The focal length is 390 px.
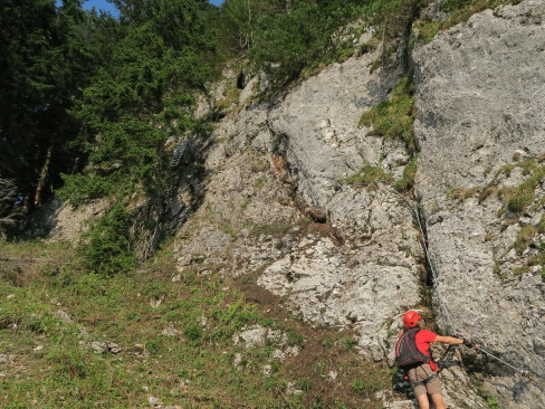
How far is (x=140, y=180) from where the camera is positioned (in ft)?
49.6

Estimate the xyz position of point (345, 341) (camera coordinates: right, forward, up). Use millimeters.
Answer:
(1550, 8251, -2887)

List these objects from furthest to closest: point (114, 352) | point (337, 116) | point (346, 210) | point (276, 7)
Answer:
point (276, 7), point (337, 116), point (346, 210), point (114, 352)

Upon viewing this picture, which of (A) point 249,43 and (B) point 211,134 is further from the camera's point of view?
(A) point 249,43

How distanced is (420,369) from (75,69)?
22906 mm

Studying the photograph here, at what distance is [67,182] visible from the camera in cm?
1470

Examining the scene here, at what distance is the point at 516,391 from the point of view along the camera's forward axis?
625 centimetres

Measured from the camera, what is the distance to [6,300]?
10.5 metres

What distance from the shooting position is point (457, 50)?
11586 mm

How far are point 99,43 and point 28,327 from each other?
71.2ft

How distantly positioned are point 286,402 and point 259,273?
175 inches

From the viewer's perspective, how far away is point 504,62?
10.4 m

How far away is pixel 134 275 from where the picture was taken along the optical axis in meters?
13.2

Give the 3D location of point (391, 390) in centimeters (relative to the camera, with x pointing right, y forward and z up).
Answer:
(216, 705, -337)

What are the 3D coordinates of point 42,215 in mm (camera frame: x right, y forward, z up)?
(-13139, 23138, -616)

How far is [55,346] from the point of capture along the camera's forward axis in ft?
26.2

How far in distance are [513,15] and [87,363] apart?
1358 cm

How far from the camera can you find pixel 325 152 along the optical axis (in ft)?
45.6

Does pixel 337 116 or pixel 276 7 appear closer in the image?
pixel 337 116

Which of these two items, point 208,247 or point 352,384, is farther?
point 208,247

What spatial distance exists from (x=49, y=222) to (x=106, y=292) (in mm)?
12579

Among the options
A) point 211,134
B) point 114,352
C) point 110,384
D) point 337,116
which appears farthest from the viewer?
point 211,134

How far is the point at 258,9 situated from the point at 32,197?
17864 millimetres
